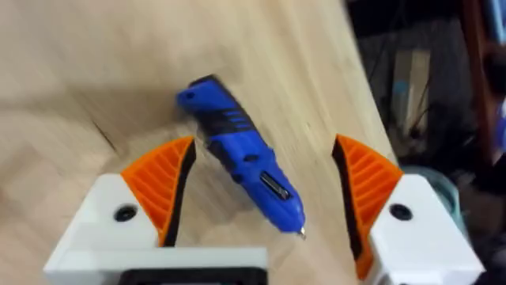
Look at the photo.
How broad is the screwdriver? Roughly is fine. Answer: 48 mm
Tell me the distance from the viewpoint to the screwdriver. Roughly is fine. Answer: 278 mm
